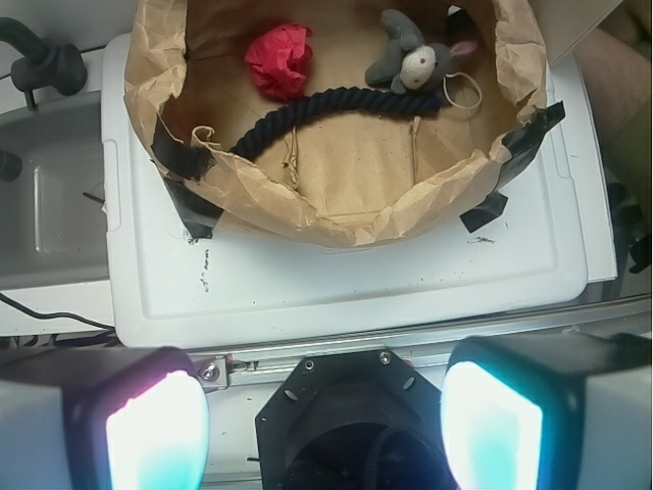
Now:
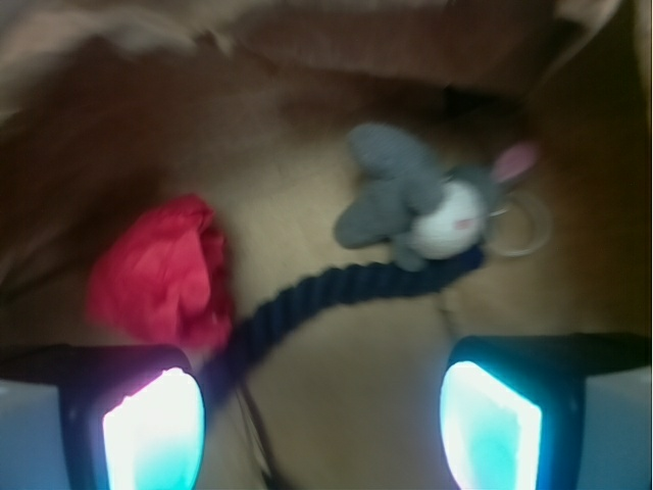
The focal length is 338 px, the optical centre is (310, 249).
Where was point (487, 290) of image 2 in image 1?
[442, 132]
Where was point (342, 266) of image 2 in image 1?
[361, 88]
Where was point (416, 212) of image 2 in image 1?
[405, 54]
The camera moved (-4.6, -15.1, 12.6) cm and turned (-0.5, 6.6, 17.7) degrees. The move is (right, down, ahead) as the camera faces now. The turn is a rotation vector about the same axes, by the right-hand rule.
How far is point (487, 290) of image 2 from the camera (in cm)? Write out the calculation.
In image 1: (442, 132)
Lens distortion: small
Corrected for the turn = (442, 132) rotated by (0.5, -6.6, -17.7) degrees = (359, 105)
Shift in y = 105 - 290 = -185 px
Pixels from centre = 105 - 249 = -144 px
Depth = (focal length × move down - pixels from centre × move ahead) / shift = (338 × (-15.1) - (-144) × 12.6) / (-185) = (-5103.8 - (-1814.4)) / (-185) = -3289.4 / (-185) = 17.8 cm
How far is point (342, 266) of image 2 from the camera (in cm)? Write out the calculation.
In image 1: (361, 88)
Lens distortion: small
Corrected for the turn = (361, 88) rotated by (0.5, -6.6, -17.7) degrees = (271, 83)
Shift in y = 83 - 266 = -183 px
Pixels from centre = 83 - 249 = -166 px
Depth = (focal length × move down - pixels from centre × move ahead) / shift = (338 × (-15.1) - (-166) × 12.6) / (-183) = (-5103.8 - (-2091.6)) / (-183) = -3012.2 / (-183) = 16.5 cm
